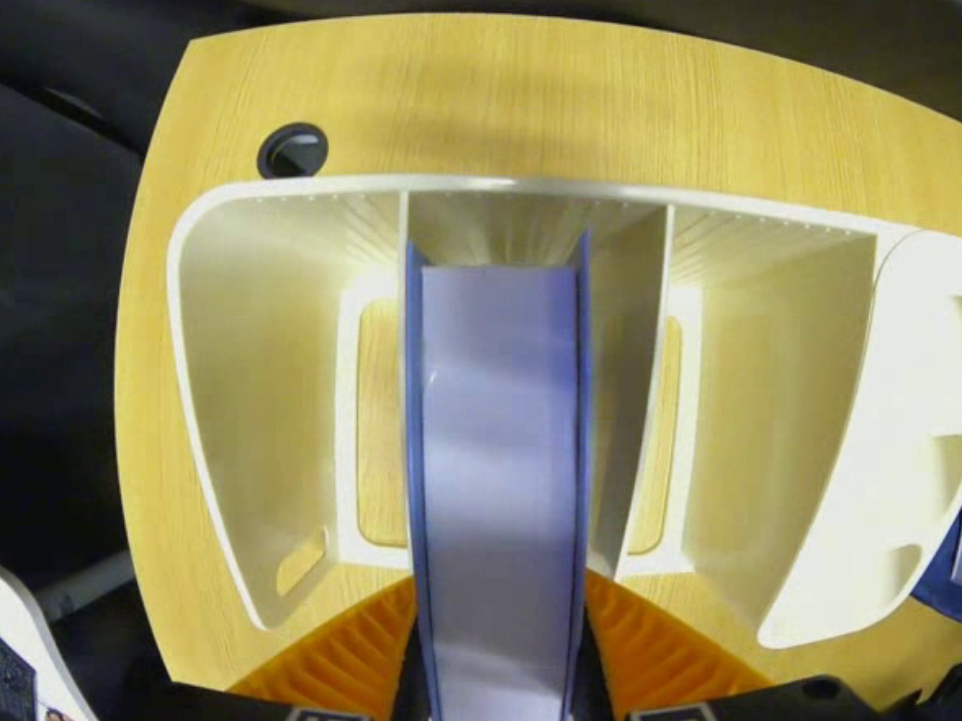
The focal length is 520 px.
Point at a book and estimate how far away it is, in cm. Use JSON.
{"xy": [499, 486], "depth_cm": 11.5}
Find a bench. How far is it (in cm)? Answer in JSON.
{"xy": [478, 94], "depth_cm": 30.9}
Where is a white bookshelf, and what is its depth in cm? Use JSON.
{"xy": [249, 420], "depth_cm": 21.0}
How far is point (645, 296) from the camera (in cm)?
16.2
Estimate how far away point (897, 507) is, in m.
0.18
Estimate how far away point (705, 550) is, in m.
0.29
